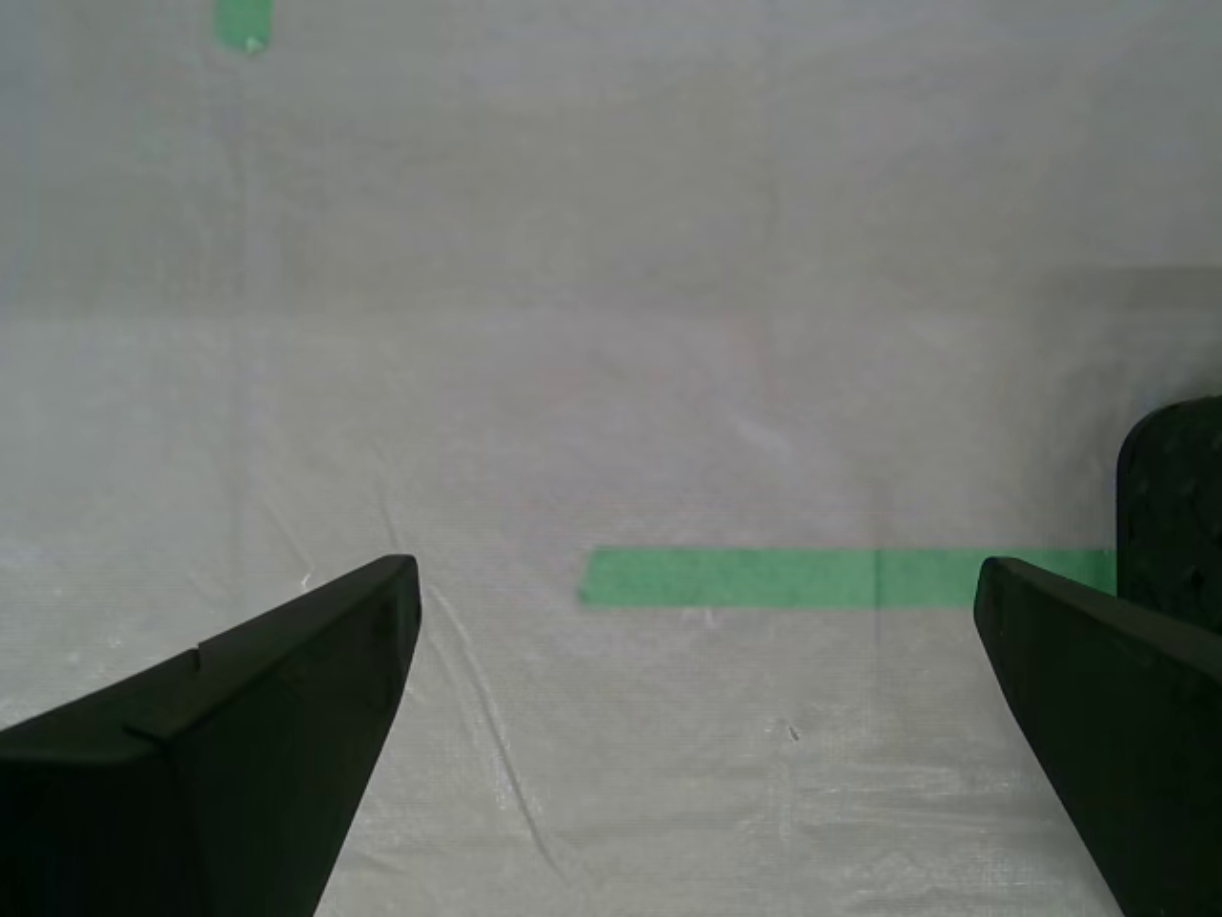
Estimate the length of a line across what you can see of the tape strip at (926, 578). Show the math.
Actual span ≈ 17.4 cm
Endpoints: (585, 577), (1114, 579)
Span in pixels = √((1114 - 585)² + (579 - 577)²) = 529 px
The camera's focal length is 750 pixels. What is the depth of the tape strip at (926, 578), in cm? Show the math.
Depth = focal length × actual span / span in pixels = 750 × 17.4 / 529 = 24.7 cm
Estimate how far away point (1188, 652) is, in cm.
7.3
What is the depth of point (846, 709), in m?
0.241
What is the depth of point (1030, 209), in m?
0.243
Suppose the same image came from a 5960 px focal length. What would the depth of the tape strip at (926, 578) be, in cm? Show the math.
Depth = focal length × actual span / span in pixels = 5960 × 17.4 / 529 = 196.0 cm
